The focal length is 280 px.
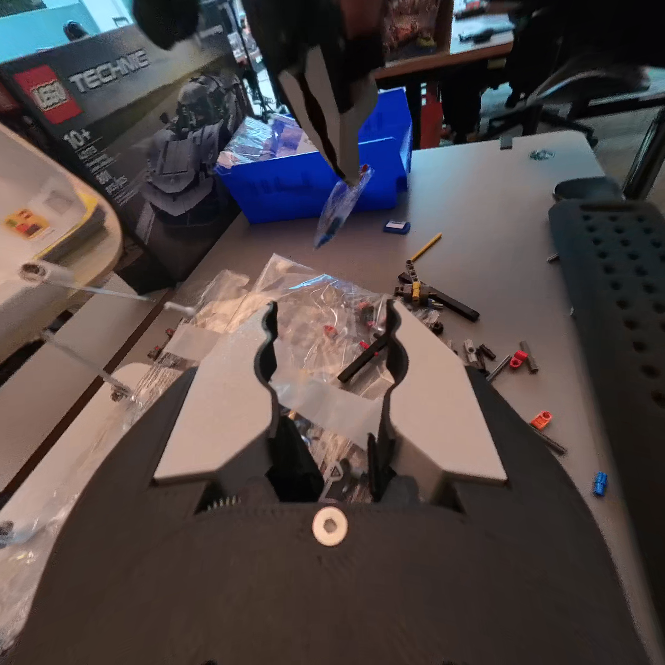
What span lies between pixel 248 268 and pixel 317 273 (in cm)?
12.8

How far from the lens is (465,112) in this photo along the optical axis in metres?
1.62

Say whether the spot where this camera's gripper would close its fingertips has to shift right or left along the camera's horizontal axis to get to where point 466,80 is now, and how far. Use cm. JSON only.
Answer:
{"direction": "right", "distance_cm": 69.2}

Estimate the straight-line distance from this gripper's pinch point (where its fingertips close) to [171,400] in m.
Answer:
0.09

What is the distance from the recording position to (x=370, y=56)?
204 mm

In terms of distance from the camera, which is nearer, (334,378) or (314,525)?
(314,525)

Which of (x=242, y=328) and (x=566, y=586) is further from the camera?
(x=242, y=328)

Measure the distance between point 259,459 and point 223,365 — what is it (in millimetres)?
34

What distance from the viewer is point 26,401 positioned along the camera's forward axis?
357mm

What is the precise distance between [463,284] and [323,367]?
184mm

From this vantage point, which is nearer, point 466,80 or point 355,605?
point 355,605

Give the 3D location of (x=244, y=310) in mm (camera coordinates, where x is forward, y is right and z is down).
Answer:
(292, -92, -23)

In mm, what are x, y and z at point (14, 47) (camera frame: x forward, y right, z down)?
(3886, -4426, -3963)

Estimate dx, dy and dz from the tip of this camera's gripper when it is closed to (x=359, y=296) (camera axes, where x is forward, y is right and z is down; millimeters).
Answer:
(186, 33, -28)

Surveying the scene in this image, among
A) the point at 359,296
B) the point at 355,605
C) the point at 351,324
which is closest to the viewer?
the point at 355,605

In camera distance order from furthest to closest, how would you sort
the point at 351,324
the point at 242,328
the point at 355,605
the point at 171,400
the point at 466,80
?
the point at 466,80
the point at 351,324
the point at 242,328
the point at 171,400
the point at 355,605

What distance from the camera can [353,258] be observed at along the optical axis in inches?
15.20

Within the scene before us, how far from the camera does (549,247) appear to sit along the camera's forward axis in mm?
320

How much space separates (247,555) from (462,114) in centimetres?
220.9

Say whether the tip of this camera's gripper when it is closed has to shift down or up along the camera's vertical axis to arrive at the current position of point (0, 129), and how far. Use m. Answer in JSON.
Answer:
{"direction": "up", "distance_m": 0.106}

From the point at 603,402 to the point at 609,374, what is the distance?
0.87 inches

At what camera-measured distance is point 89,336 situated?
0.41 meters

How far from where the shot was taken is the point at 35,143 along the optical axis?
0.943 ft

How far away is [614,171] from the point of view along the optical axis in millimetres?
1493

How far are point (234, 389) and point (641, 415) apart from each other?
25.9cm

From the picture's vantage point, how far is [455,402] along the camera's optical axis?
3.07 inches

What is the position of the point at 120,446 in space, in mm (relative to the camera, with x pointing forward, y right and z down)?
(67, -51, 27)
